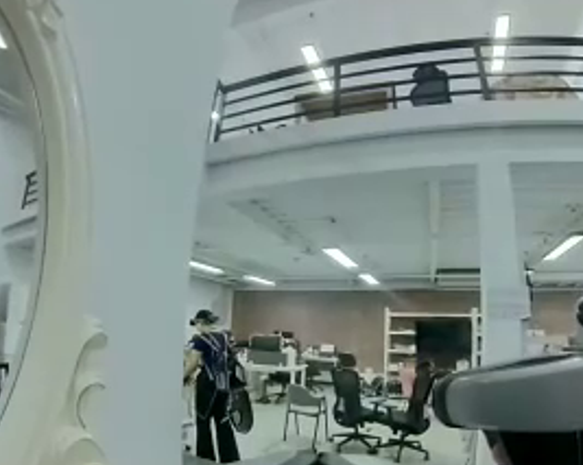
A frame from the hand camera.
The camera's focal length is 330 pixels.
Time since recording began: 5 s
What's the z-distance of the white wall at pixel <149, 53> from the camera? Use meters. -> The estimated depth of the white wall at pixel <149, 53> from the camera is 0.50 m.
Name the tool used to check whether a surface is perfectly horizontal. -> a spirit level
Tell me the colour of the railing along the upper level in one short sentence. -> The railing is black.
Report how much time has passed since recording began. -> 5 seconds
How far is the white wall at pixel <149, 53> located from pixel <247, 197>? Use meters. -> distance from the white wall at pixel <149, 53> to pixel <247, 197> is roughly 2.69 m
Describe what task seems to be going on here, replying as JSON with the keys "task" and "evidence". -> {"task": "unclear, no handling of an object is visible", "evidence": "the view shows an office space with desks, chairs and someone standing"}
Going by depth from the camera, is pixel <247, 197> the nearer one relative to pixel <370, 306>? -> yes
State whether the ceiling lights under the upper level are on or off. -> switched on
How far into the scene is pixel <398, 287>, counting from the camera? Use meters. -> Pixel <398, 287> sits 4.84 m from the camera.
